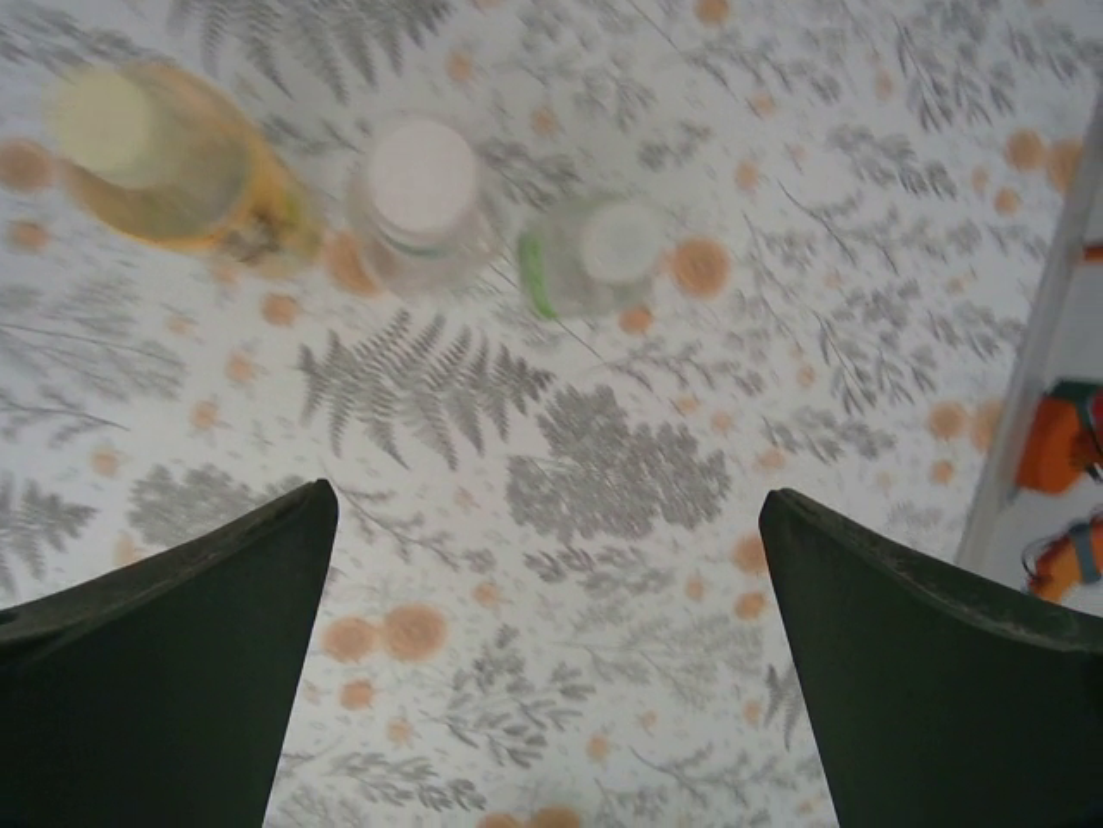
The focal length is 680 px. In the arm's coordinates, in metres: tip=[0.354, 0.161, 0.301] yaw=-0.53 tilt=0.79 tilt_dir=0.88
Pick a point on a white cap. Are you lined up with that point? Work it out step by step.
White cap: pixel (423, 173)
Spot straight below the gripper: (479, 402)
Gap right in the image: about -0.029 m
Gap up in the image: about 0.089 m
Image right, in the arm's axes = (cos(yaw), sin(yaw)) = (cos(-0.53), sin(-0.53)) = (0.863, -0.506)
Image up, in the arm's axes = (-sin(yaw), cos(yaw)) = (0.506, 0.863)
Move = gap right * image right + gap up * image up = -0.029 * (0.863, -0.506) + 0.089 * (0.506, 0.863) = (0.020, 0.091) m
Target = tip + move = (0.354, 0.161) + (0.020, 0.091) = (0.374, 0.252) m
Distance to move = sqrt(0.020^2 + 0.091^2) = 0.093 m
Lined up (within 0.02 m)? 0.093 >= 0.02, so no
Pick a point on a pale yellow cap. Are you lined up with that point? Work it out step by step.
Pale yellow cap: pixel (107, 125)
Spot straight below the gripper: (479, 402)
Gap right in the image: about -0.117 m
Gap up in the image: about 0.096 m
Image right, in the arm's axes = (cos(yaw), sin(yaw)) = (cos(-0.53), sin(-0.53)) = (0.863, -0.506)
Image up, in the arm's axes = (-sin(yaw), cos(yaw)) = (0.506, 0.863)
Move = gap right * image right + gap up * image up = -0.117 * (0.863, -0.506) + 0.096 * (0.506, 0.863) = (-0.052, 0.142) m
Target = tip + move = (0.354, 0.161) + (-0.052, 0.142) = (0.302, 0.303) m
Distance to move = sqrt((-0.052)^2 + 0.142^2) = 0.151 m
Lined up (within 0.02 m)? 0.151 >= 0.02, so no
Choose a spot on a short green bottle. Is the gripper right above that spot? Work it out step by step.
Short green bottle: pixel (560, 276)
Spot straight below the gripper: (479, 402)
Gap right in the image: about 0.031 m
Gap up in the image: about 0.067 m
Image right, in the arm's axes = (cos(yaw), sin(yaw)) = (cos(-0.53), sin(-0.53)) = (0.863, -0.506)
Image up, in the arm's axes = (-sin(yaw), cos(yaw)) = (0.506, 0.863)
Move = gap right * image right + gap up * image up = 0.031 * (0.863, -0.506) + 0.067 * (0.506, 0.863) = (0.061, 0.042) m
Target = tip + move = (0.354, 0.161) + (0.061, 0.042) = (0.415, 0.203) m
Distance to move = sqrt(0.061^2 + 0.042^2) = 0.074 m
Lined up (within 0.02 m)? 0.074 >= 0.02, so no
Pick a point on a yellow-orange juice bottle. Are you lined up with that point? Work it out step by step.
Yellow-orange juice bottle: pixel (190, 173)
Spot straight below the gripper: (479, 402)
Gap right in the image: about -0.101 m
Gap up in the image: about 0.088 m
Image right, in the arm's axes = (cos(yaw), sin(yaw)) = (cos(-0.53), sin(-0.53)) = (0.863, -0.506)
Image up, in the arm's axes = (-sin(yaw), cos(yaw)) = (0.506, 0.863)
Move = gap right * image right + gap up * image up = -0.101 * (0.863, -0.506) + 0.088 * (0.506, 0.863) = (-0.043, 0.127) m
Target = tip + move = (0.354, 0.161) + (-0.043, 0.127) = (0.311, 0.288) m
Distance to move = sqrt((-0.043)^2 + 0.127^2) = 0.134 m
Lined up (within 0.02 m)? 0.134 >= 0.02, so no
